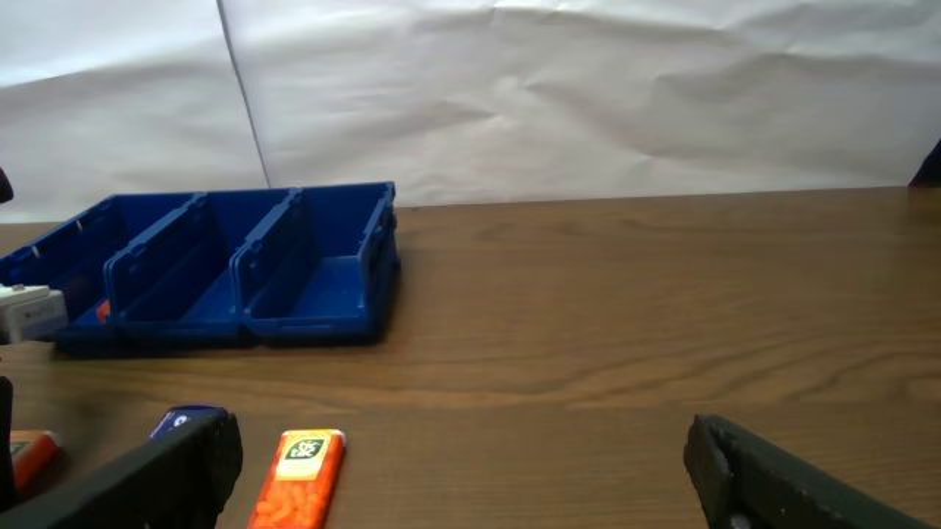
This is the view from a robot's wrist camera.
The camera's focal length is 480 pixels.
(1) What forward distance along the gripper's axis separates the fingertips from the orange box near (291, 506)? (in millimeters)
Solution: roughly 86 mm
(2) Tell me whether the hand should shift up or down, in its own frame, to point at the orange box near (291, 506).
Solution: down
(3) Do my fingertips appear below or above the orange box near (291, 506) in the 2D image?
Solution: above
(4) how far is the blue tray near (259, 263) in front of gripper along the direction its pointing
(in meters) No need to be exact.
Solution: roughly 0.26 m
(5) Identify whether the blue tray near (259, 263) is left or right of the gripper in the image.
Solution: left
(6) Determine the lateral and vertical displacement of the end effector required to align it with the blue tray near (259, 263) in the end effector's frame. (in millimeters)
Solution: left: 168 mm, down: 101 mm
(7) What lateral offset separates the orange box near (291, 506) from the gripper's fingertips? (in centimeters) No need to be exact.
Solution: left: 9 cm
